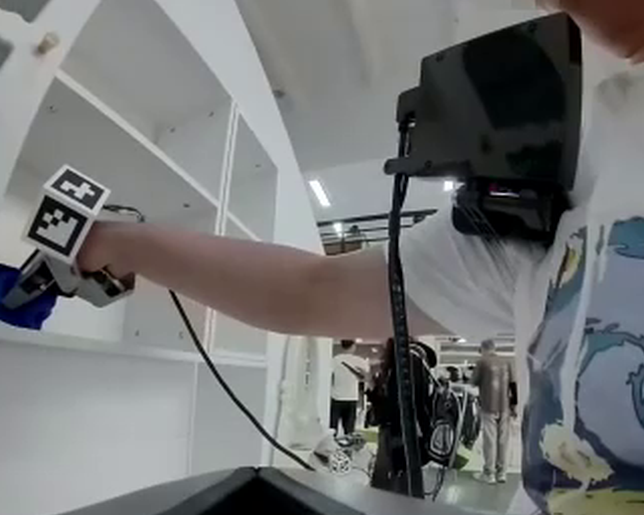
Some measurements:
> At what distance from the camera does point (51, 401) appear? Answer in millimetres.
373 mm
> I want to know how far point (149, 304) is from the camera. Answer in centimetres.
56.9 cm
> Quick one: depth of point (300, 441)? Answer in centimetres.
141.3 cm
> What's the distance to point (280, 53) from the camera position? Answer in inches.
167.4 in
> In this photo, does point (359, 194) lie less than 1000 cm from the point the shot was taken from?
yes
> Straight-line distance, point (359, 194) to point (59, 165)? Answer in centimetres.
578.0 cm
